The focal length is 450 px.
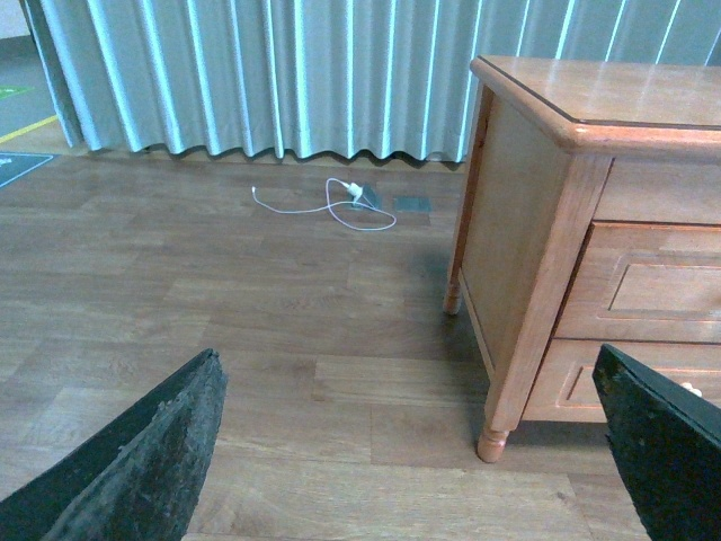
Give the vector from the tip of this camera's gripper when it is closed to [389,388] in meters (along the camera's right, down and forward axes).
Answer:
(0.042, 0.178, 0.692)

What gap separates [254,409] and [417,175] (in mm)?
1137

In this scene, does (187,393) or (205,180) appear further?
(205,180)

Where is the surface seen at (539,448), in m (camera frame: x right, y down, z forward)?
(0.280, 0.267, 0.697)

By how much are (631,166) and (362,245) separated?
0.834 m

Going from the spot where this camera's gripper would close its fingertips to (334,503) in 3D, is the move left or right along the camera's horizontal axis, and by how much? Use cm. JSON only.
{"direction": "left", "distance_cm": 4.6}

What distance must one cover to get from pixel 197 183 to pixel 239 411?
955 millimetres

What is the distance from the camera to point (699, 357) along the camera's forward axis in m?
0.525

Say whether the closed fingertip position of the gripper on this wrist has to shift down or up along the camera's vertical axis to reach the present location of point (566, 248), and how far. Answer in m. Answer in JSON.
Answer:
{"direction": "up", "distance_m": 0.047}

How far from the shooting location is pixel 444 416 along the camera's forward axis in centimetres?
74.5

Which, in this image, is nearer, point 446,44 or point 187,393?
point 187,393

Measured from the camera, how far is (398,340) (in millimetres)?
898

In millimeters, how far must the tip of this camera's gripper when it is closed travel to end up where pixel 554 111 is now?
391

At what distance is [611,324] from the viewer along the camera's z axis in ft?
1.639

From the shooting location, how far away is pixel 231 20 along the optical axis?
1.383m

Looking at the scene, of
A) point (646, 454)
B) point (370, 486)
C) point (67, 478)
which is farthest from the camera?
point (370, 486)

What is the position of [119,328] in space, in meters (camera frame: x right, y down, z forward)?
(-0.479, 0.103, 0.892)

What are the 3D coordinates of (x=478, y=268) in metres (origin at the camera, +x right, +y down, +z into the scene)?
(0.196, -0.014, 0.742)

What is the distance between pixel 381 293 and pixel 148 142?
112.8cm

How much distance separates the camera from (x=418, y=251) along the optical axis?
46.66 inches

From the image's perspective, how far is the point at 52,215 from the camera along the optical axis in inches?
48.35

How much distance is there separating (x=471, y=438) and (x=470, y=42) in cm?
120.4

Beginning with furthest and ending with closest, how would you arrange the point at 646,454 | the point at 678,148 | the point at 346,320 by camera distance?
the point at 346,320, the point at 678,148, the point at 646,454

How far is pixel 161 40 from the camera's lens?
1420 mm

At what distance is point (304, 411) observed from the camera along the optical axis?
74.3 cm

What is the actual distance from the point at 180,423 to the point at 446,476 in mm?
653
